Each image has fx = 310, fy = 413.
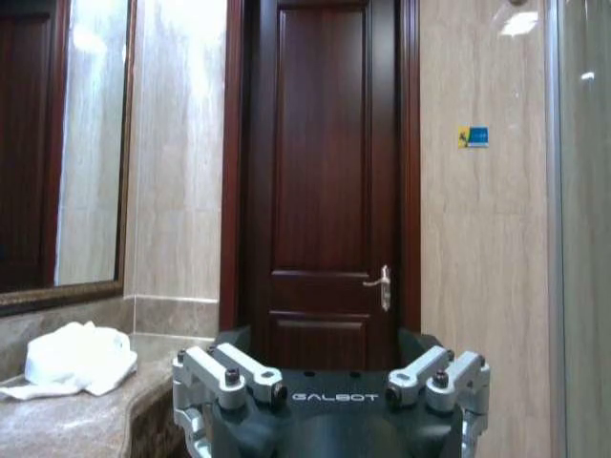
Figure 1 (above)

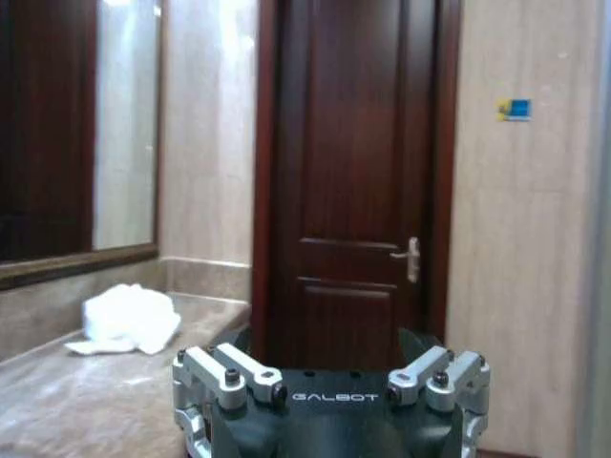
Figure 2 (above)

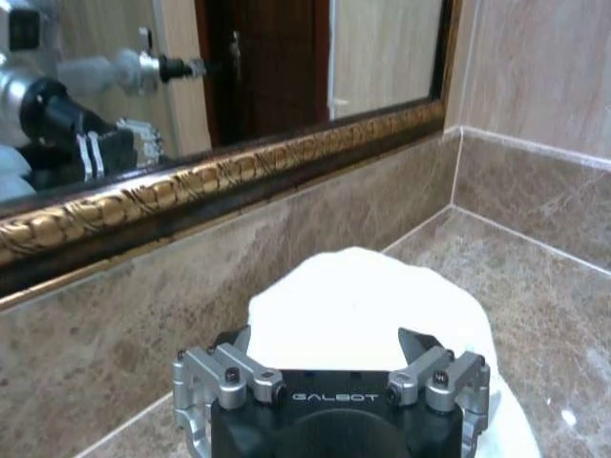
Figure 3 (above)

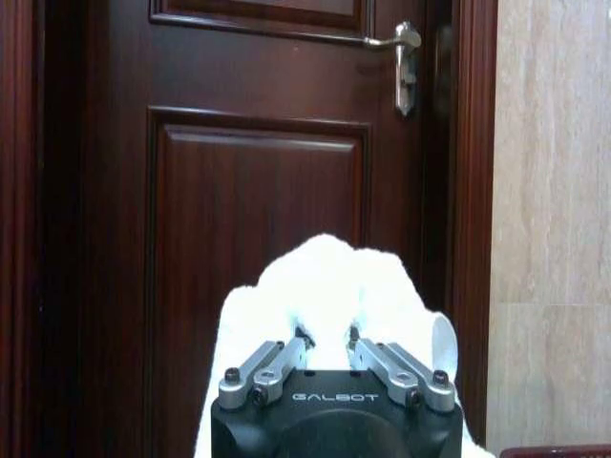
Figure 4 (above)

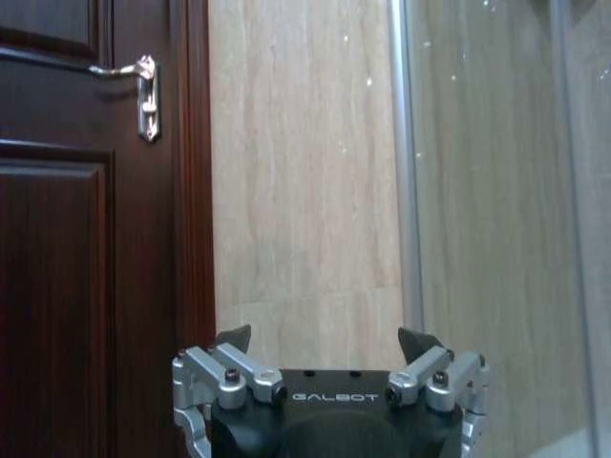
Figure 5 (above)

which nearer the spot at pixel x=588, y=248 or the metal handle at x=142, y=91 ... metal handle at x=142, y=91
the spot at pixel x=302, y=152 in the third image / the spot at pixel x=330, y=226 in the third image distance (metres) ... 0.10
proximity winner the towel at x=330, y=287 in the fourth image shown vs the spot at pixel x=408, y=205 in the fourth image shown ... towel at x=330, y=287 in the fourth image shown
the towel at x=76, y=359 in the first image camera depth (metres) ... 0.81
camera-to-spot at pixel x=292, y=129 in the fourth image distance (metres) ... 0.64
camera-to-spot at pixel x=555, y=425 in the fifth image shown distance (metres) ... 1.10
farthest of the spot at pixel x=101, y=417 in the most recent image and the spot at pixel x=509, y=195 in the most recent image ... spot at pixel x=509, y=195 in the most recent image
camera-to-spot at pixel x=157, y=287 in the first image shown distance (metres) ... 1.35
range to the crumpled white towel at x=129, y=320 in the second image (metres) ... 0.87
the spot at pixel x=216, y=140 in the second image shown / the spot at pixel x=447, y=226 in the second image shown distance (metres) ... 1.02
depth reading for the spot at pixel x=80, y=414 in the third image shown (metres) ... 0.26
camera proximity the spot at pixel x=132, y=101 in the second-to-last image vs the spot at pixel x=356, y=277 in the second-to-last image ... spot at pixel x=356, y=277 in the second-to-last image
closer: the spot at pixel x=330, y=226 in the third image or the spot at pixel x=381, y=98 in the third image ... spot at pixel x=330, y=226 in the third image
